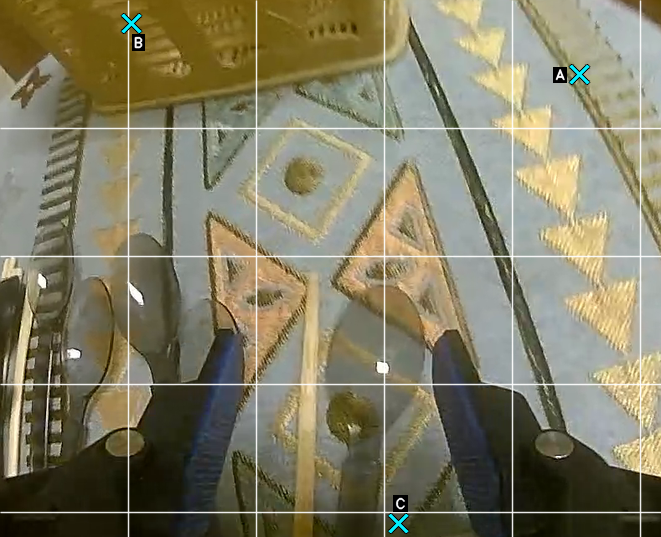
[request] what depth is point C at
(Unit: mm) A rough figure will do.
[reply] About 153 mm.
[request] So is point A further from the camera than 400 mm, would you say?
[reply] No.
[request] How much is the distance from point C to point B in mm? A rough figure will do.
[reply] About 231 mm.
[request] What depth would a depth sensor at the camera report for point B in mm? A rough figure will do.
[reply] About 206 mm.
